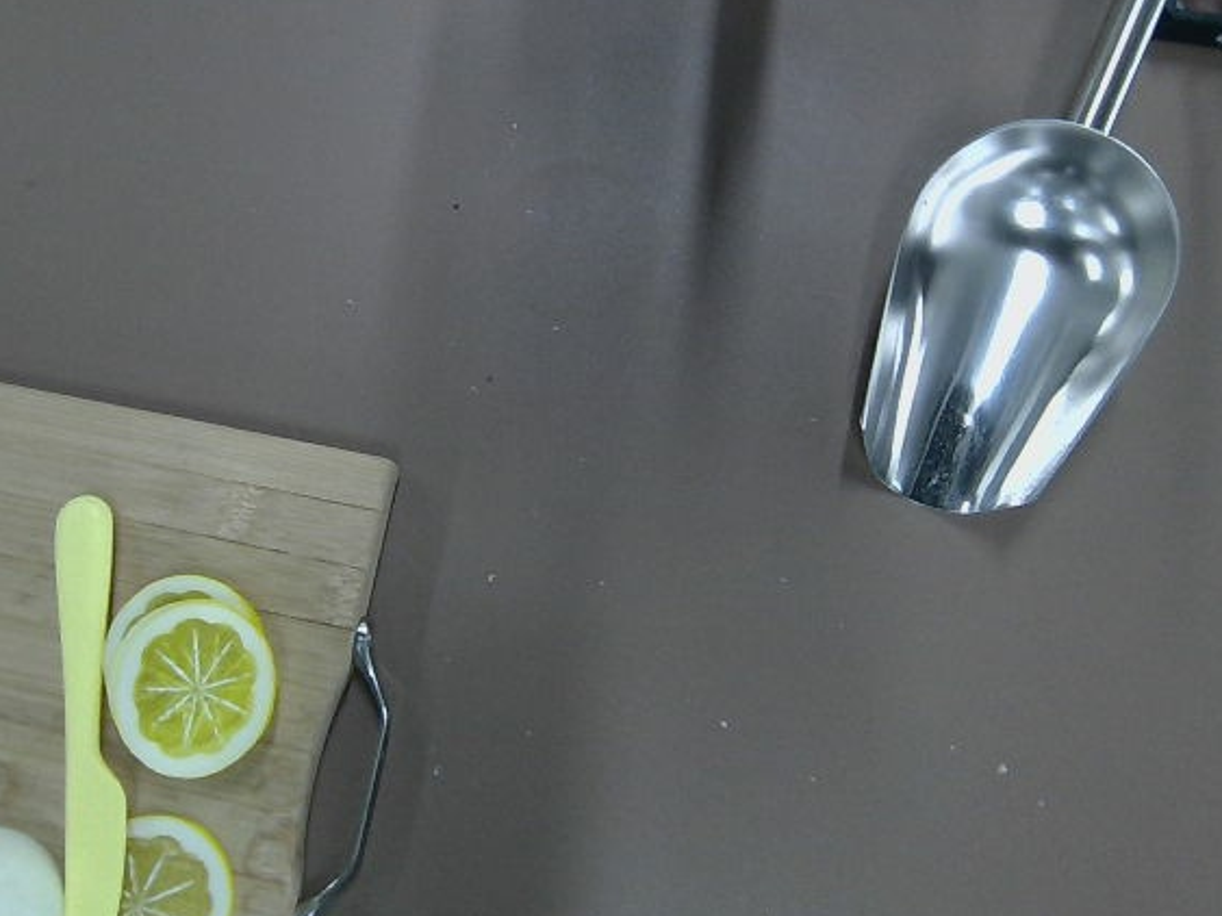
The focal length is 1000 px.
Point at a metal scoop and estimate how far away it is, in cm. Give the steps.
Location: (1036, 268)
Edges: (958, 153), (1174, 282)
Size in the image = sqrt((1174 - 958)^2 + (282 - 153)^2) = 252 px
Actual size: about 9.0 cm
Distance from the camera = focal length * actual size / size in the image = 1000 * 9.0 / 252 = 35.7 cm
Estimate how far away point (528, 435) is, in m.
0.402
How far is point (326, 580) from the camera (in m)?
0.375
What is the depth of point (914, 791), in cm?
36.9
